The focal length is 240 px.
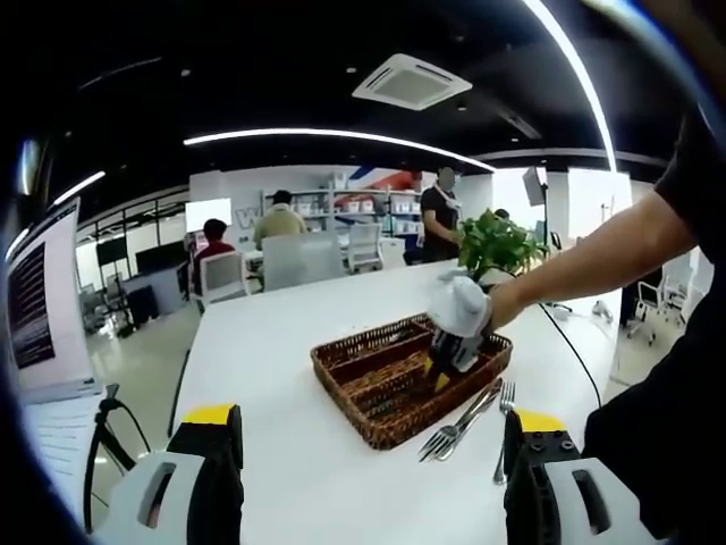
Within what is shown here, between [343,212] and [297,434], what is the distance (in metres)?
4.71

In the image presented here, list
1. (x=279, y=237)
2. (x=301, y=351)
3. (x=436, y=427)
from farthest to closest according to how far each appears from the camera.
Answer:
(x=279, y=237) > (x=301, y=351) > (x=436, y=427)

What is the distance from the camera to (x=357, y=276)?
124.8cm

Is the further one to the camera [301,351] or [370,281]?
[370,281]

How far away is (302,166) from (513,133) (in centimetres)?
400.3

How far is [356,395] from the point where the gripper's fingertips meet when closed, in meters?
0.24

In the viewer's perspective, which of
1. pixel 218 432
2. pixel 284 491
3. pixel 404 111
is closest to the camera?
pixel 218 432

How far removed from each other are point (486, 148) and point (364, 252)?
3.51 meters

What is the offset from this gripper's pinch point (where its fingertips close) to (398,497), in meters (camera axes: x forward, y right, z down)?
(0.086, 0.029, 0.193)

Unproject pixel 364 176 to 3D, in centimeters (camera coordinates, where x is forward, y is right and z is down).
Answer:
(475.4, -25.6, -254.3)

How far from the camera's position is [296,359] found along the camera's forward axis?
50.9cm

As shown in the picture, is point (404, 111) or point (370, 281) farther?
point (404, 111)

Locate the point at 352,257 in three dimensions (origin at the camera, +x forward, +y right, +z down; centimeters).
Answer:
(282.4, -28.9, -43.9)

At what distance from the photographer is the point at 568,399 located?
305mm

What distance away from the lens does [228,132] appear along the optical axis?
2.27 meters

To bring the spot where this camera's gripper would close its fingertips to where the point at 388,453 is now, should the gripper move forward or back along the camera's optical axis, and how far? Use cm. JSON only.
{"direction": "forward", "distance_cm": 15.2}

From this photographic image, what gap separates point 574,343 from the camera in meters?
0.47

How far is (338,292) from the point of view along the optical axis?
986 millimetres

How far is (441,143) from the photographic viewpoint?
380.7cm

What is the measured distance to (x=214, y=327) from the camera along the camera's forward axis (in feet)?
2.19

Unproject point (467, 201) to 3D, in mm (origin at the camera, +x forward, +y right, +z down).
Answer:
(5378, 2285, -2312)

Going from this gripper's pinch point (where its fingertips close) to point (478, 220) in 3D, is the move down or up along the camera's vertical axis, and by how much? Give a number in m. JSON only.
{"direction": "up", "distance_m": 0.338}

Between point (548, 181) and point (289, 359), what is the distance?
563.3 centimetres

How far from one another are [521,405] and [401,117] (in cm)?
370.9

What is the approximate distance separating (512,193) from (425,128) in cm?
255.7

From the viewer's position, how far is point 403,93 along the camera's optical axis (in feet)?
5.77

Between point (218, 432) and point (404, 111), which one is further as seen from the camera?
point (404, 111)
